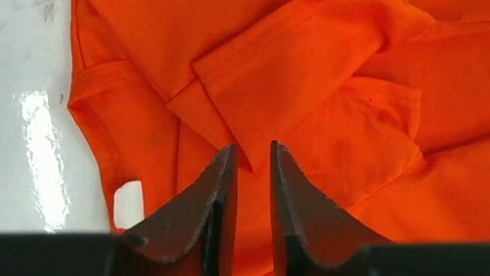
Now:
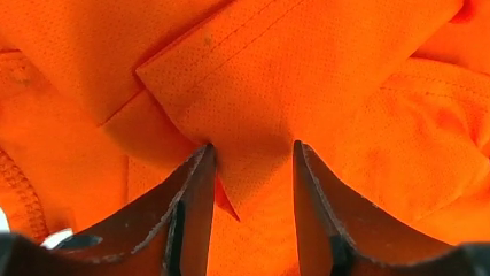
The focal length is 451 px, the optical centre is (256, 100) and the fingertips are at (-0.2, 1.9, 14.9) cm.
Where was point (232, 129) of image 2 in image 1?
[247, 109]
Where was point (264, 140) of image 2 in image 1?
[266, 120]
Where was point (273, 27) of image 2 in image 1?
[269, 46]
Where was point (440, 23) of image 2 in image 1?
[371, 51]
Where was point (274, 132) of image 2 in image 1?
[272, 114]
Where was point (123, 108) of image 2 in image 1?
[182, 89]
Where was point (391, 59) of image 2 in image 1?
[342, 73]
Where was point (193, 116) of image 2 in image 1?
[223, 97]
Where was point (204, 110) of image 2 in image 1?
[230, 94]
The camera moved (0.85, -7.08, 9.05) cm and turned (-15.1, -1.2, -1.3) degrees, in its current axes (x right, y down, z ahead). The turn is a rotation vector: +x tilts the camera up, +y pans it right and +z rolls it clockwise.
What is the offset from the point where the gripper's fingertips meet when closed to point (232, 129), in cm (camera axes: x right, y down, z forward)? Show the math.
In image 1: (247, 109)
Lens distortion: small
Corrected for the turn = (247, 109) rotated by (15.1, 1.2, 1.3) degrees = (258, -12)
Disparity in y = -12 - 129 = -141 px
Pixels from centre = -12 - 100 = -112 px
Depth = (focal length · move down - pixels from centre · move ahead) / disparity = (451 · (-7.08) - (-112) · 9.05) / (-141) = (-3193.08 - (-1013.6)) / (-141) = -2179.48 / (-141) = 15.5 cm
Right of the camera = (x - centre x) · depth / focal length = (232 - 256) · 15.5 / 451 = -0.8 cm
Down from the camera = (y - centre y) · depth / focal length = (129 - 100) · 15.5 / 451 = 1.0 cm
Offset = (right, down, depth) - fingertips = (-0.8, 1.0, 15.5) - (-0.2, 1.9, 14.9) = (-0.6, -0.9, 0.6) cm
Between the fingers? maybe
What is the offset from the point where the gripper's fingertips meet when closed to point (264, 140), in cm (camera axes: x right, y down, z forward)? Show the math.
In image 1: (266, 120)
Lens distortion: small
Corrected for the turn = (266, 120) rotated by (15.1, 1.2, 1.3) degrees = (277, 0)
Disparity in y = 0 - 140 = -140 px
Pixels from centre = 0 - 100 = -100 px
Depth = (focal length · move down - pixels from centre · move ahead) / disparity = (451 · (-7.08) - (-100) · 9.05) / (-140) = (-3193.08 - (-905)) / (-140) = -2288.08 / (-140) = 16.3 cm
Right of the camera = (x - centre x) · depth / focal length = (264 - 256) · 16.3 / 451 = 0.3 cm
Down from the camera = (y - centre y) · depth / focal length = (140 - 100) · 16.3 / 451 = 1.4 cm
Offset = (right, down, depth) - fingertips = (0.3, 1.4, 16.3) - (-0.2, 1.9, 14.9) = (0.5, -0.5, 1.4) cm
Between the fingers? maybe
